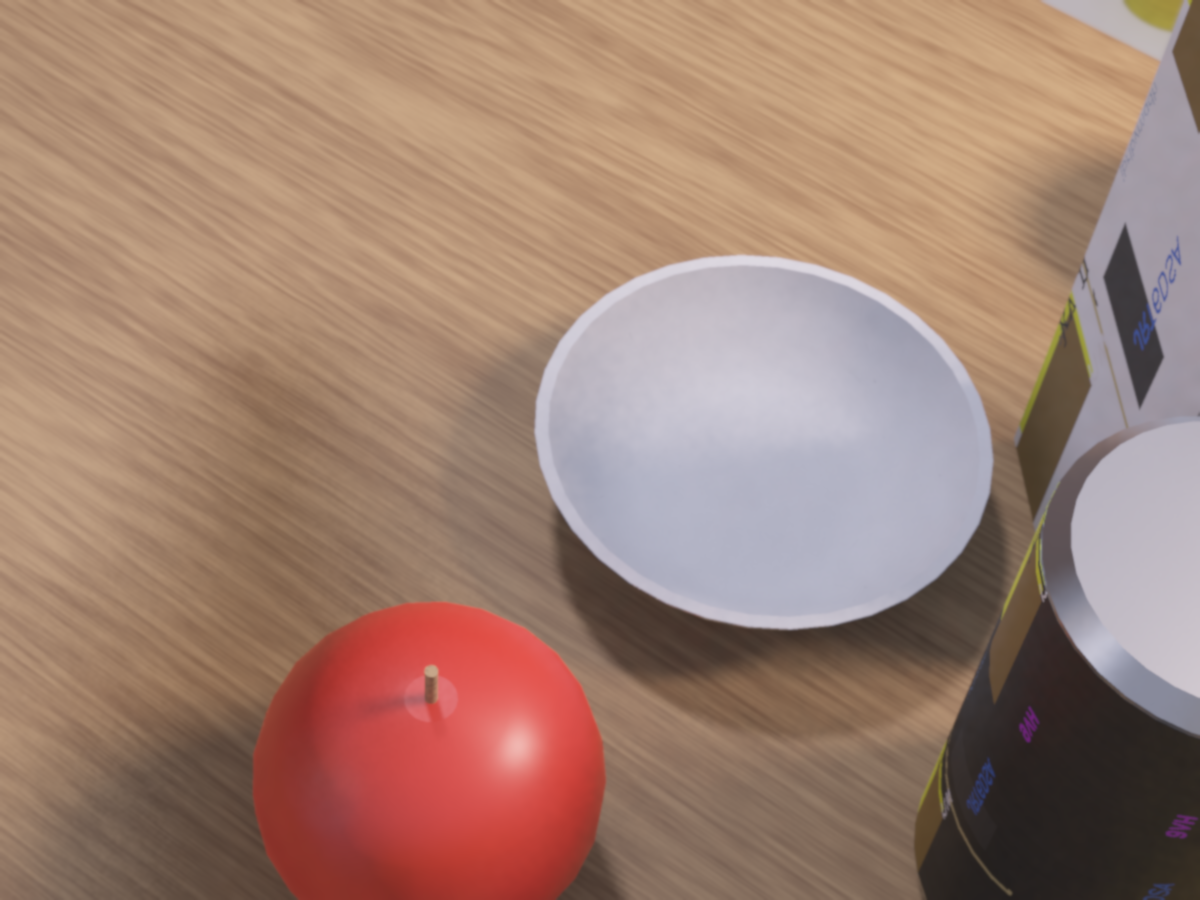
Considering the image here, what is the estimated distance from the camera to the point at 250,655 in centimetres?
46.9

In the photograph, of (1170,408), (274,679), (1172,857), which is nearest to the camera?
(1172,857)

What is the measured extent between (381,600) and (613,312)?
0.088 meters

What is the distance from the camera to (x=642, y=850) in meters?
0.449

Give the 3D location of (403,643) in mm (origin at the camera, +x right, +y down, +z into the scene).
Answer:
(-37, 37, 403)

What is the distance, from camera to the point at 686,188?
560 millimetres

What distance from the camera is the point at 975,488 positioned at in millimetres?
480

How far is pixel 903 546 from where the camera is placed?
48.6 centimetres

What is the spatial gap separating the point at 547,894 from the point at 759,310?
171mm

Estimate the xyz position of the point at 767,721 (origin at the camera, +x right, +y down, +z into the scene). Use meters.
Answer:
(0.037, 0.060, 0.469)

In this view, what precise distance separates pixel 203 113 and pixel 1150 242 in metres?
0.261

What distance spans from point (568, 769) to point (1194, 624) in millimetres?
120

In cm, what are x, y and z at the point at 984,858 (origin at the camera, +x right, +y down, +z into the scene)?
(7.4, 7.9, 40.8)

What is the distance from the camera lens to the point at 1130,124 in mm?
585

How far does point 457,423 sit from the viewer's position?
1.674 feet

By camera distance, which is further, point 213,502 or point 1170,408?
point 213,502

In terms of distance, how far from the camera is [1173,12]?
1578mm

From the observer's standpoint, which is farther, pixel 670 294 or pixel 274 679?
pixel 670 294

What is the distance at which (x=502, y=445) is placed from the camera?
0.507m

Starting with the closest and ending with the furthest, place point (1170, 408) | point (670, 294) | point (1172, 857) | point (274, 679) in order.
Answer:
point (1172, 857), point (1170, 408), point (274, 679), point (670, 294)

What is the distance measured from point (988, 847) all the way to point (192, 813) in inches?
6.51

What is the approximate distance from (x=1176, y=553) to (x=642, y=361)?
183 mm

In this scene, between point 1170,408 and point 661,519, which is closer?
point 1170,408
